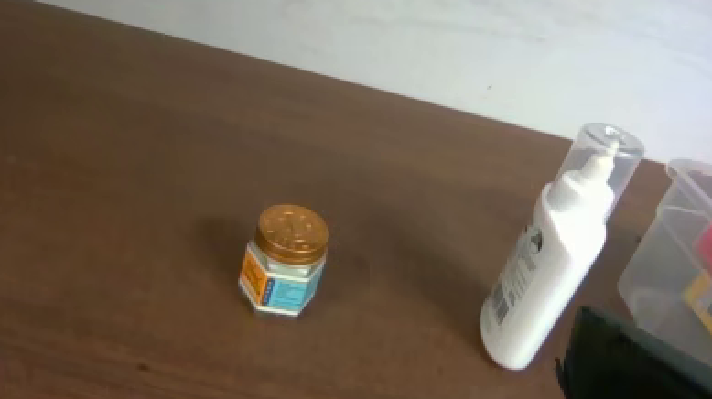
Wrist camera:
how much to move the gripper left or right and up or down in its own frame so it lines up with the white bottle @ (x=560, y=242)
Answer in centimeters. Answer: 13.1 centimeters to the right / 9.9 centimeters down.
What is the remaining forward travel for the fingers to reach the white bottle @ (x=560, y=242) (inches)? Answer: 6.3 inches.
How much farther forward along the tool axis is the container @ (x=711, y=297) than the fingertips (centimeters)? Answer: 18.5 centimeters.
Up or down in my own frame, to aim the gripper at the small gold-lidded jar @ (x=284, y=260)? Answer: Down.
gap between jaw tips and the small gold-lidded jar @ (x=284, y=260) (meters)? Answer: 0.210 meters.
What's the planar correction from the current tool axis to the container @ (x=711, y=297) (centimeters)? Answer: 24.0 centimeters to the right / 15.7 centimeters down.
